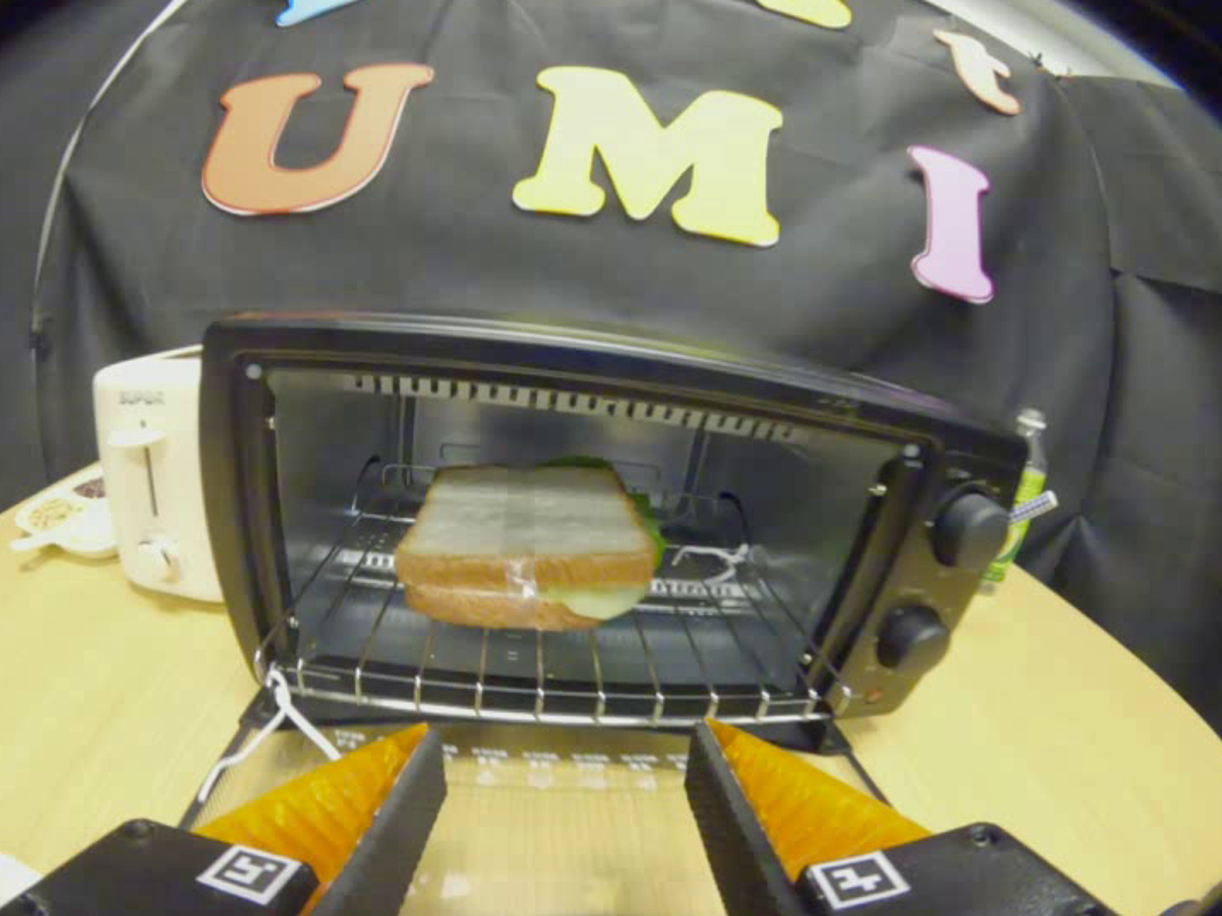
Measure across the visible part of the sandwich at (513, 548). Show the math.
Physical size ≈ 9.7 cm
Opposite edges: (397, 548), (660, 548)
Size in pixels = 660 - 397 = 263 px
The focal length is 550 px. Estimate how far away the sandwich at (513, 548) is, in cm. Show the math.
Depth = focal length × physical size / size in pixels = 550 × 9.7 / 263 = 20.3 cm
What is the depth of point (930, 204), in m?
0.523
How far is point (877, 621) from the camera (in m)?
0.202
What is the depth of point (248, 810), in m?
0.086
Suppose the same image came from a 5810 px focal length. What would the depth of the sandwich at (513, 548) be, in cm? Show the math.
Depth = focal length × physical size / size in pixels = 5810 × 9.7 / 263 = 214.3 cm
